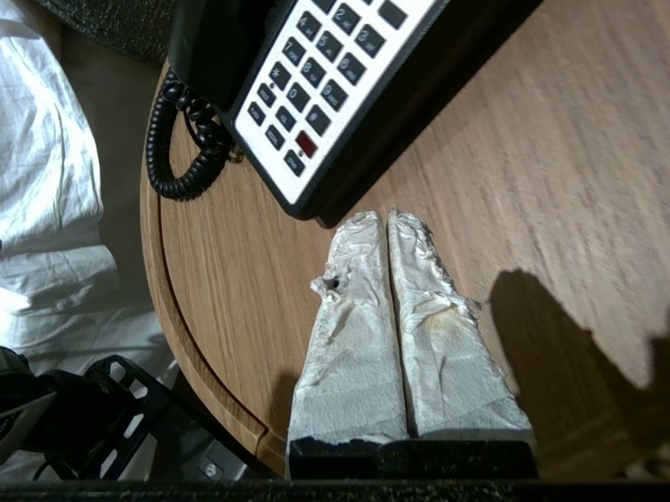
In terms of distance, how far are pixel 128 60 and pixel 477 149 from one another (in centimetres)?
46.2

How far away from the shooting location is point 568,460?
182 mm

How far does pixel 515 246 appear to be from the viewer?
20.4cm

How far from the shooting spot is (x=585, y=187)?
0.621 ft

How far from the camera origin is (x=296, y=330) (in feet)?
0.903

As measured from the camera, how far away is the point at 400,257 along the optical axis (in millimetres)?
98

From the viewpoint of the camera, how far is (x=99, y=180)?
0.510 m

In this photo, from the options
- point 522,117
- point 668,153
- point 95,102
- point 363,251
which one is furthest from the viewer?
point 95,102

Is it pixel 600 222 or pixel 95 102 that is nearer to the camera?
pixel 600 222

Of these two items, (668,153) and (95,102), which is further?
(95,102)

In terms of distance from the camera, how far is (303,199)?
236 millimetres

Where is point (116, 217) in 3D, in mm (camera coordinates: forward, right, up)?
(575, -278, 43)

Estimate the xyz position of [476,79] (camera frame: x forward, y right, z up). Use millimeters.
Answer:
(221, 70, 85)

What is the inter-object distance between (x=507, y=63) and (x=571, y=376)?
0.147 m

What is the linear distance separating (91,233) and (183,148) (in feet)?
0.957

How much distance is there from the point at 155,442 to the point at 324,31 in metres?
0.486

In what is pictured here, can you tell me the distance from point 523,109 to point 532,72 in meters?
0.018

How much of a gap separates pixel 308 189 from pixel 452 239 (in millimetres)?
78

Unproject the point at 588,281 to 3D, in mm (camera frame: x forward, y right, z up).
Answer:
(185, 106, -13)

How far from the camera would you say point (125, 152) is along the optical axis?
1.812 ft

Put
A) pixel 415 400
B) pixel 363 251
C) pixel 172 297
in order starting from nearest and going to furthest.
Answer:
1. pixel 415 400
2. pixel 363 251
3. pixel 172 297

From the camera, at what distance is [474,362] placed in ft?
0.250

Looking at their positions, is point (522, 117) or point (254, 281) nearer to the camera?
point (522, 117)
